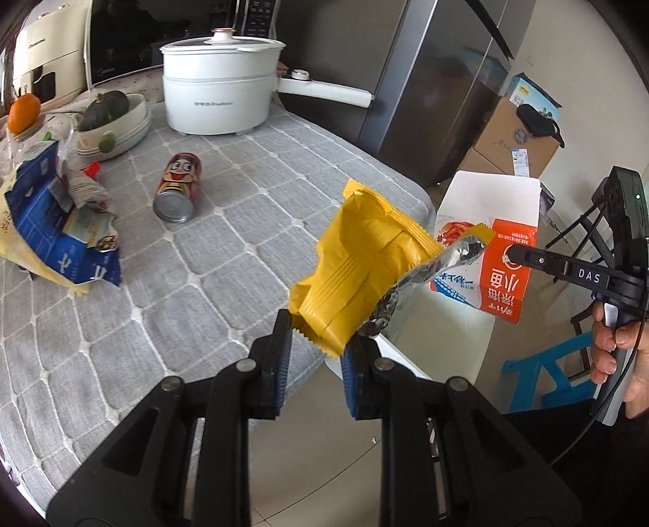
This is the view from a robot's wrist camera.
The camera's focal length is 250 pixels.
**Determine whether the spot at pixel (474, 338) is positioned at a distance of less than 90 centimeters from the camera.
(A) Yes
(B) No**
A

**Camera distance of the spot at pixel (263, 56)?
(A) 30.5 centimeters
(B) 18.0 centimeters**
A

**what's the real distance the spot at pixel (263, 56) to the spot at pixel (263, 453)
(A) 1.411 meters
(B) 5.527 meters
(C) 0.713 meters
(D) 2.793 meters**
C

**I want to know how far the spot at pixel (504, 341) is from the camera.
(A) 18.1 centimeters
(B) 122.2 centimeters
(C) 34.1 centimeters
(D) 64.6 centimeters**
D

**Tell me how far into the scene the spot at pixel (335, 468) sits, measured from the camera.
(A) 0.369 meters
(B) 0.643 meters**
A

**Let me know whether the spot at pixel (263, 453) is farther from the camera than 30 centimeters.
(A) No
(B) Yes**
B

